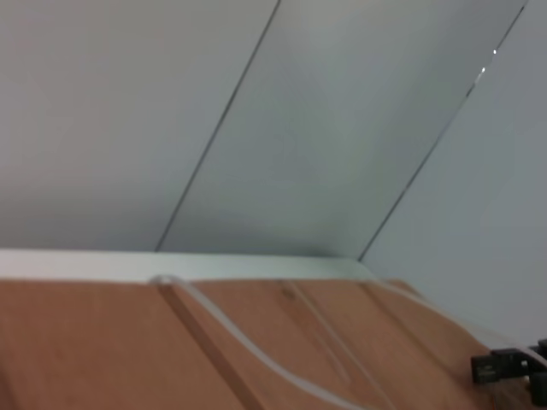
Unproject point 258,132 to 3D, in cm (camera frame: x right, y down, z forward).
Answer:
(-1.3, -10.1, 70.4)

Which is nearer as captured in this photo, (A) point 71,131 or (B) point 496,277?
(A) point 71,131

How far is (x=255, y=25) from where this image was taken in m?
0.621

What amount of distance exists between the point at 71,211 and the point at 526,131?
2.157ft

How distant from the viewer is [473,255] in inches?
32.91

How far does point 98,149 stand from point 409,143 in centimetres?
50.5

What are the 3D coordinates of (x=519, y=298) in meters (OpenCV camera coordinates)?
(0.374, 0.136, 0.783)

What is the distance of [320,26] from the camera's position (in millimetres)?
666

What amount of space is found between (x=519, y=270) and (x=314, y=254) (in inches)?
12.34

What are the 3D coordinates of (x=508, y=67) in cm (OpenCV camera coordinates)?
(37.5, -21.9, 81.9)

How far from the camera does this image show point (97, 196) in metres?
0.625

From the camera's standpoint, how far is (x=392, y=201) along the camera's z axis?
92.1cm

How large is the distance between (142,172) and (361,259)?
48.4 cm

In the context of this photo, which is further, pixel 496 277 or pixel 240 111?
pixel 496 277

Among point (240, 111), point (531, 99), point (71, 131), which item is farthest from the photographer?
point (531, 99)

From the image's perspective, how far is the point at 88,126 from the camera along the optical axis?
22.71 inches

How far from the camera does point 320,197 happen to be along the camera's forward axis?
0.828m

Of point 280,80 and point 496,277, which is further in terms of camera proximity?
point 496,277

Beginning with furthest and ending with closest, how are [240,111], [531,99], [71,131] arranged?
[531,99] > [240,111] > [71,131]

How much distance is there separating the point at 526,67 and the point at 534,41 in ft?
0.128

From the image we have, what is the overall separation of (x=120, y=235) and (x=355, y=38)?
1.329 ft

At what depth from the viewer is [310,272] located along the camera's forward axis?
807 millimetres

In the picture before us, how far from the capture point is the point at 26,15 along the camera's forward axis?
49.1 cm
